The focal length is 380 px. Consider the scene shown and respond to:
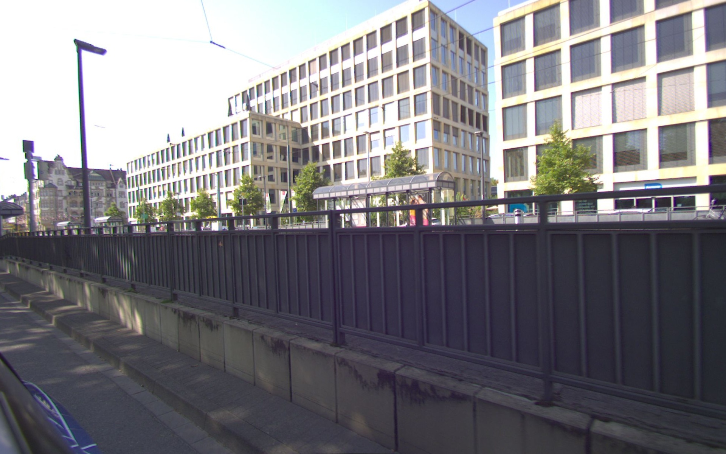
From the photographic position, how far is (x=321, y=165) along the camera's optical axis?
216 ft

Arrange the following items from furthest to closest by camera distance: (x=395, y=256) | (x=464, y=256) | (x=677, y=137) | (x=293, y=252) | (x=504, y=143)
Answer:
1. (x=504, y=143)
2. (x=677, y=137)
3. (x=293, y=252)
4. (x=395, y=256)
5. (x=464, y=256)

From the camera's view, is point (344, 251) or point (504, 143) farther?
point (504, 143)

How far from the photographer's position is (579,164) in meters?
24.3

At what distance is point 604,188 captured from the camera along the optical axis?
2965 cm

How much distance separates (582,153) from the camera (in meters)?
24.2

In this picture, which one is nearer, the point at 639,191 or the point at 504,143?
the point at 639,191

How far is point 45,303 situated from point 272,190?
191 ft

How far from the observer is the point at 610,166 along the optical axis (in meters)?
29.1

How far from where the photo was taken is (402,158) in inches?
1339

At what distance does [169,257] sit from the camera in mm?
4534

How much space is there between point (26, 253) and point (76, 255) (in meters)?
5.83

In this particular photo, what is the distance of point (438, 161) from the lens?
5353cm

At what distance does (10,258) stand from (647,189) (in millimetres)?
37207

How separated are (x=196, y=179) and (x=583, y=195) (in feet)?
222

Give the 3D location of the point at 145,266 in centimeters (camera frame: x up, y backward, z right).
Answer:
(-53, -504, -282)

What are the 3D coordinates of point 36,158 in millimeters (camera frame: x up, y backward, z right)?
(2146, -12379, -10530)

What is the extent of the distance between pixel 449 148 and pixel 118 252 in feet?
177

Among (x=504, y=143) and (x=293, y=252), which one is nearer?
(x=293, y=252)

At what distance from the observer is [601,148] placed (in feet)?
97.4

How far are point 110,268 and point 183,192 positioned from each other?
258 ft

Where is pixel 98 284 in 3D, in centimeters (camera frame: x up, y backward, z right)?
(-94, -617, -423)

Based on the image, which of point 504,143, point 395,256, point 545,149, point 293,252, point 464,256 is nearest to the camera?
point 464,256
